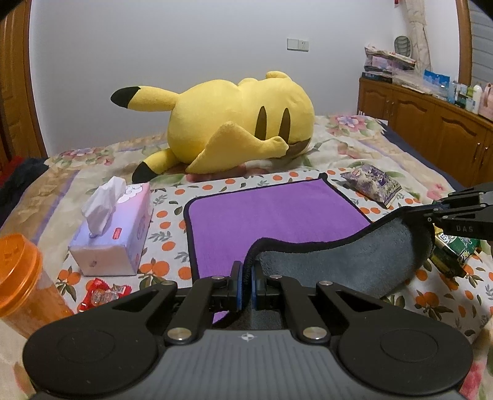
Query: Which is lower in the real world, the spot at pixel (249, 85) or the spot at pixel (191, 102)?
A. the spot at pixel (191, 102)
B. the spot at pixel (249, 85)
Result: A
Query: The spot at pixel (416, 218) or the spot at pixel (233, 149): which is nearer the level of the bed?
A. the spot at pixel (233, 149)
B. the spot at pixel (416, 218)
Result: A
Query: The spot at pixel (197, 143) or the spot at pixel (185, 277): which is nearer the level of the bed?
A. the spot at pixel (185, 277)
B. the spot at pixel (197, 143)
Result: A
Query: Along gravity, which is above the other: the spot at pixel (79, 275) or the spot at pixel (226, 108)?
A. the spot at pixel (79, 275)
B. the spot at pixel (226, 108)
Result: B
